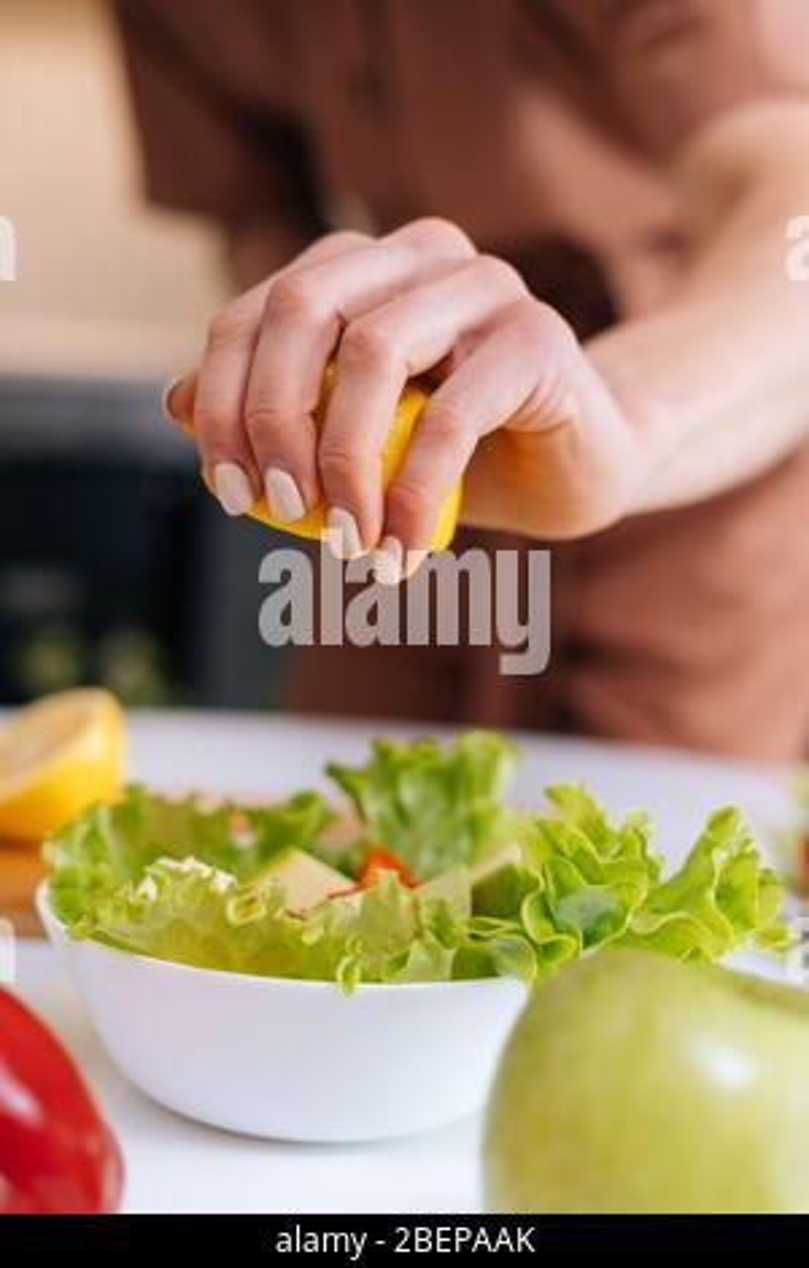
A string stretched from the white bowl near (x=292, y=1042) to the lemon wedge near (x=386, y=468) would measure 163 mm.
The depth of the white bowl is 831 mm.
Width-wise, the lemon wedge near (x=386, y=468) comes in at 71 mm.
